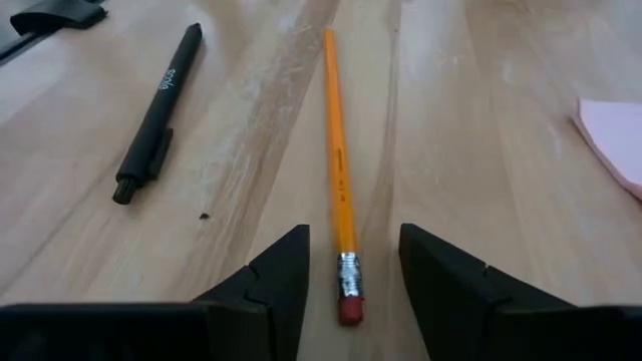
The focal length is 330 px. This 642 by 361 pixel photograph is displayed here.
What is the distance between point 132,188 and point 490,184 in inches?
5.53

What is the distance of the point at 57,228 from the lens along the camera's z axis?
0.118 m

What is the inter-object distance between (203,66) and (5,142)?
0.100 m

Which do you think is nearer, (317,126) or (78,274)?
(78,274)

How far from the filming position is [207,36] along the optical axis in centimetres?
21.4

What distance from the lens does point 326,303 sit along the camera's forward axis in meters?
0.100

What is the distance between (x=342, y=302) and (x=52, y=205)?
11.8 centimetres

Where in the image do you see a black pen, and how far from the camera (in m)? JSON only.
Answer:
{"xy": [161, 98], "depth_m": 0.155}

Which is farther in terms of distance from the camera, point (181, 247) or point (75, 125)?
point (75, 125)

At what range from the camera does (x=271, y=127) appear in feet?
0.504

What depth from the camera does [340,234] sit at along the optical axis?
11.2 centimetres

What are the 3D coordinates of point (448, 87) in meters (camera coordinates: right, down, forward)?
(0.068, -0.051, 0.174)

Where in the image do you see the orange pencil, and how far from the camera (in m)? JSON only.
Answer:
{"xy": [337, 171], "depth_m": 0.131}

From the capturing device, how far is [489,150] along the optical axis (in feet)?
0.467

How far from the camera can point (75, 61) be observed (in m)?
0.195

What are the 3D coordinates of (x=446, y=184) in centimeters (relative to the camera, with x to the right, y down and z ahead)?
(5.0, 0.1, 13.0)

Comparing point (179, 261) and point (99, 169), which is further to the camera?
point (99, 169)

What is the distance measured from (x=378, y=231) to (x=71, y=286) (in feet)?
0.339

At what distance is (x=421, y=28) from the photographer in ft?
0.716
